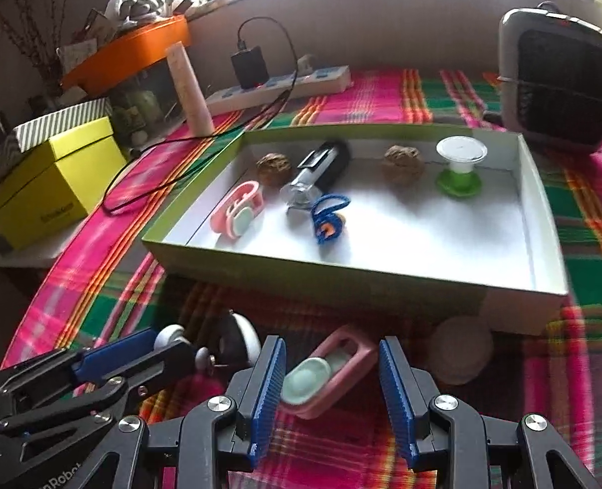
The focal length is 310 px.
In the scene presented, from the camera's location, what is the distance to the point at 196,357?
5.47 inches

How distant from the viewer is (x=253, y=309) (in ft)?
0.56

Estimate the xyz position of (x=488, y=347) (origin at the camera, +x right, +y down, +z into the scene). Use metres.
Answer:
(0.076, 0.041, 0.104)

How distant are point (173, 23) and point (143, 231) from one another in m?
0.46

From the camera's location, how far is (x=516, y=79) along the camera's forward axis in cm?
18.7

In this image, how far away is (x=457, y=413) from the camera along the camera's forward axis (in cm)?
6.6

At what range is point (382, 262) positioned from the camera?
170 millimetres

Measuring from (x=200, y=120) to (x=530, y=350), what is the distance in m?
0.44

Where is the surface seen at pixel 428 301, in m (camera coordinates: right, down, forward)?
(0.055, 0.024, 0.124)

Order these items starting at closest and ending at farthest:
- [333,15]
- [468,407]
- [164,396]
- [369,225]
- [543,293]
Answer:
[468,407] → [543,293] → [164,396] → [369,225] → [333,15]

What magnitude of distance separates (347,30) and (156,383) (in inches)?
23.40

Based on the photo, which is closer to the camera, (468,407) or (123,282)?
(468,407)

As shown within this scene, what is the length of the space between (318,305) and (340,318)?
15 millimetres

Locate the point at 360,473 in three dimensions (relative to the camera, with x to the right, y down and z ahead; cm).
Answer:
(2.2, 9.2, 9.7)

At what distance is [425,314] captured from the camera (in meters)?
0.13

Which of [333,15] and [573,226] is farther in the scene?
[333,15]

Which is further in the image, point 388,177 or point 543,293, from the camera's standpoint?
point 388,177

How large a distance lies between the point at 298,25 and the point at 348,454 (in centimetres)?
63.3

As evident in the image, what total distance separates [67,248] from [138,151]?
215 millimetres

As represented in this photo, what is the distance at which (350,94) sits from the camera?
1.277 ft

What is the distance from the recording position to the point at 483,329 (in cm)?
11.1

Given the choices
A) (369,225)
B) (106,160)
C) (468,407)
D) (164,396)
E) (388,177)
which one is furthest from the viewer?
(106,160)

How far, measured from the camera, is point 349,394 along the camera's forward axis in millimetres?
124
